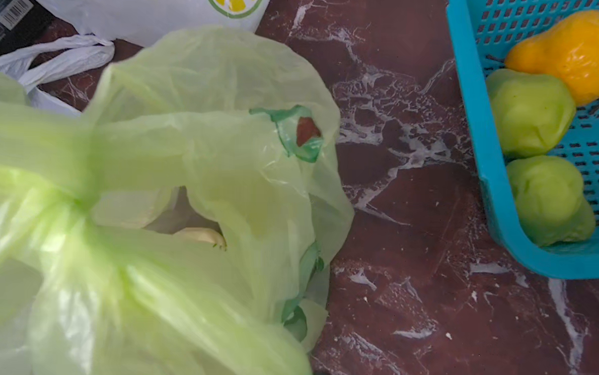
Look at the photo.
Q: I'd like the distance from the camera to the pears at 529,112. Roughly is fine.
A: approx. 28 cm
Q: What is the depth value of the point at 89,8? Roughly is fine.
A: approx. 37 cm
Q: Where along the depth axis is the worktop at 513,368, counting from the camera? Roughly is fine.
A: approx. 28 cm
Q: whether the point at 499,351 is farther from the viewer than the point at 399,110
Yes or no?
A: no
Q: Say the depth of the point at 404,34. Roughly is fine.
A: approx. 40 cm
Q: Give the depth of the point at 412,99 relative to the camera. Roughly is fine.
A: approx. 37 cm
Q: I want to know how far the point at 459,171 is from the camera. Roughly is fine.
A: approx. 34 cm
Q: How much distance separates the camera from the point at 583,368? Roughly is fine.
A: approx. 27 cm
